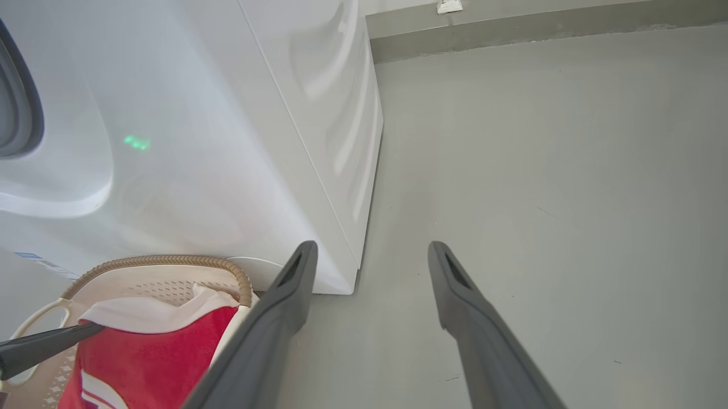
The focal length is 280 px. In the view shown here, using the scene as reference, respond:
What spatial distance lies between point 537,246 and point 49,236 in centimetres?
67.6

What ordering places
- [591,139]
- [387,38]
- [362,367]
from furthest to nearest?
[387,38] > [591,139] > [362,367]

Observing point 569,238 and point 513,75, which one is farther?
point 513,75

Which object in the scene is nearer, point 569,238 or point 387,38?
point 569,238

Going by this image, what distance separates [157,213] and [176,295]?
0.190 metres

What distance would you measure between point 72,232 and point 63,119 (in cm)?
21.6

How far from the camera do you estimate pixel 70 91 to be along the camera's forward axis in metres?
0.185

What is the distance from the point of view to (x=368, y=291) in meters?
0.399

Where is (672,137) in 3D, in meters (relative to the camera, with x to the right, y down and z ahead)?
(0.515, -0.113, 0.435)

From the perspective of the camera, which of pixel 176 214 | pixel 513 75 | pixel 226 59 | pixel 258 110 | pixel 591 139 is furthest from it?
pixel 513 75

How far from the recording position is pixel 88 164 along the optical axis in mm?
252

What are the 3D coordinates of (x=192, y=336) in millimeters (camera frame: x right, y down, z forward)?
(-188, 146, 306)

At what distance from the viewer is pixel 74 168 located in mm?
264

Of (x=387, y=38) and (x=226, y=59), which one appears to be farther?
(x=387, y=38)

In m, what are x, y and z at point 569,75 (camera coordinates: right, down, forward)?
(0.456, -0.284, 0.595)

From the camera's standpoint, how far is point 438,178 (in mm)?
502

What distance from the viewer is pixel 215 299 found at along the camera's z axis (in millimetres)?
346

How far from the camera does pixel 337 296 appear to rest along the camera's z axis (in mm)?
406

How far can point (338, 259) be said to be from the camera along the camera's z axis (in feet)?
1.088

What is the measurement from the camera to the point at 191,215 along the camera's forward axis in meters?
0.267

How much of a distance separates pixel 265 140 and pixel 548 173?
0.453 meters

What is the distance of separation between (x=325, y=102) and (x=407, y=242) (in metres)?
0.243

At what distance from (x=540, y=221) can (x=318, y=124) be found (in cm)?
34.4
